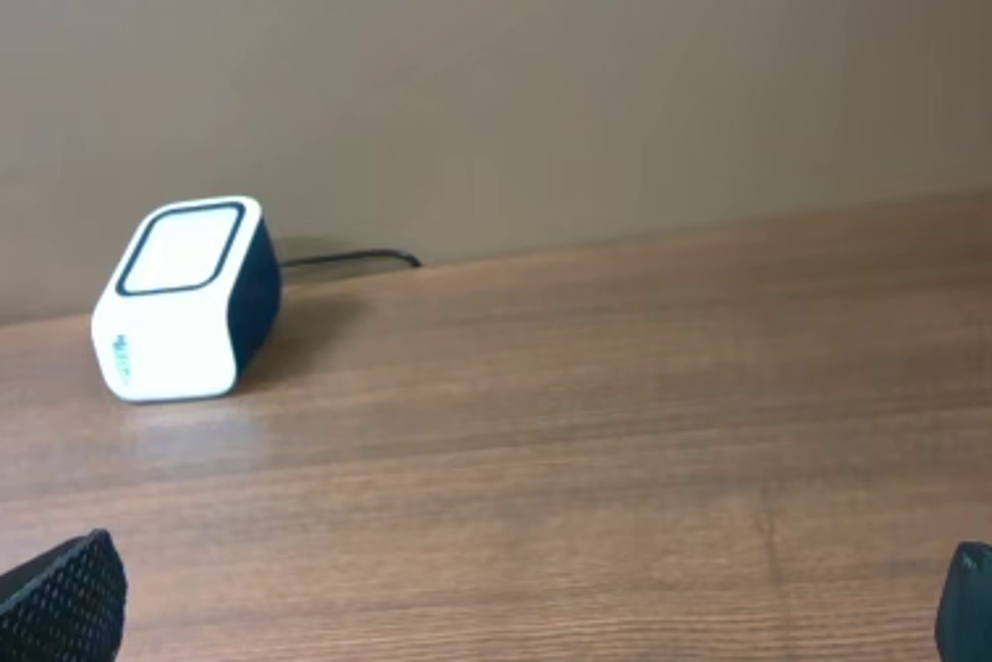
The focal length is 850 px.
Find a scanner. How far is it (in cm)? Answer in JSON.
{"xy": [184, 296], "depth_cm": 50.8}
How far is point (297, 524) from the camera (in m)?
0.398
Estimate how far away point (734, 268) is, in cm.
57.0
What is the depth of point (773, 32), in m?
0.569
